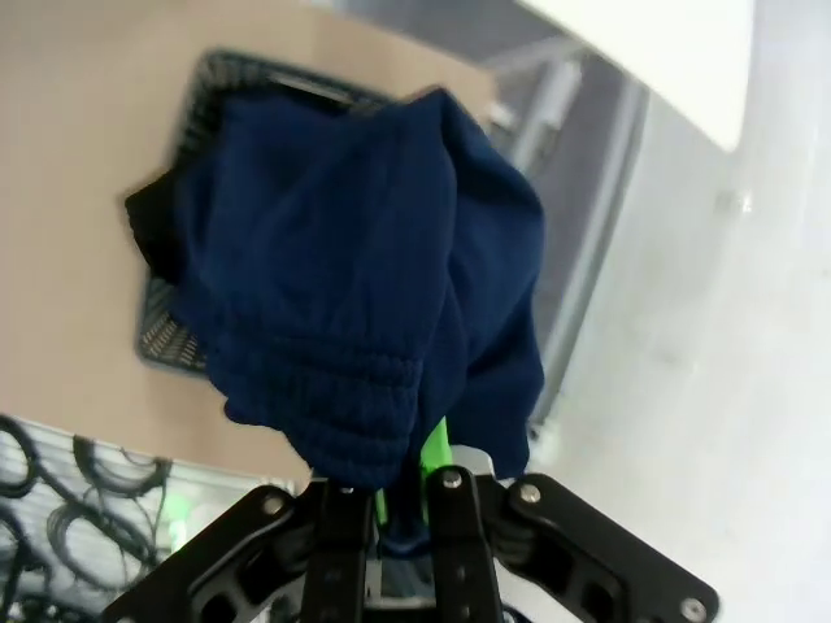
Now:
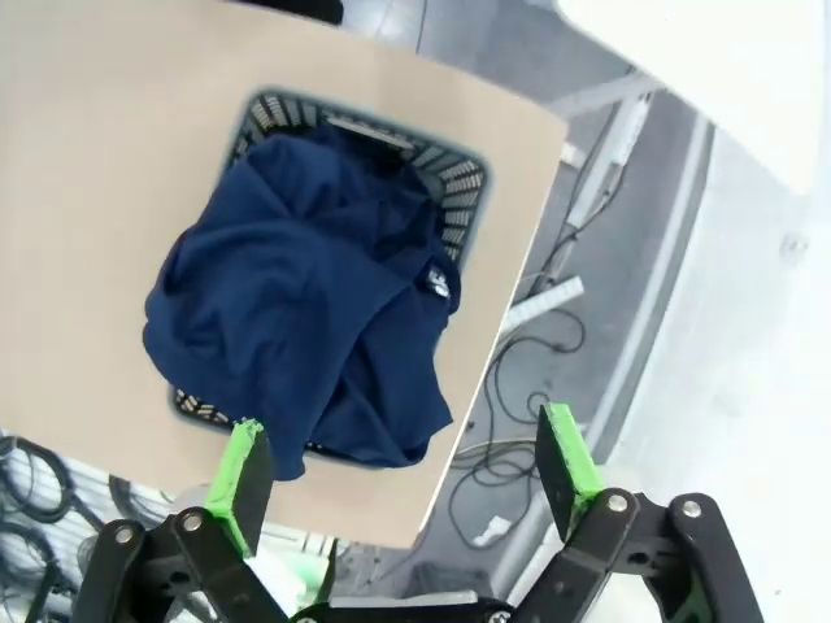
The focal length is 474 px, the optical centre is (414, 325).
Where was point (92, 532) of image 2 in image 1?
[60, 503]
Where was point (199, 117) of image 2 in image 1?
[150, 82]
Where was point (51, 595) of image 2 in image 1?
[23, 574]
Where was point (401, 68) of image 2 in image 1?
[337, 31]
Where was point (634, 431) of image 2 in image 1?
[576, 384]
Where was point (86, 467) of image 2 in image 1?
[46, 436]
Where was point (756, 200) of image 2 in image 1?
[689, 159]
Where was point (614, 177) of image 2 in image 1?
[549, 140]
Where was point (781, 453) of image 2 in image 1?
[721, 397]
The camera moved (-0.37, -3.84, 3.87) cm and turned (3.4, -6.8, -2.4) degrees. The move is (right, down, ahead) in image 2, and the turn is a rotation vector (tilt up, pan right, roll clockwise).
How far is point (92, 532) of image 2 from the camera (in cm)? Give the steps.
In image 1: (60, 503)
Lens distortion: too large to triangulate
Depth by eye ≈ 67.3 cm
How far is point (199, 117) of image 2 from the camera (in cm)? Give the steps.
In image 1: (150, 82)
Lens distortion: too large to triangulate
Depth by eye ≈ 44.5 cm
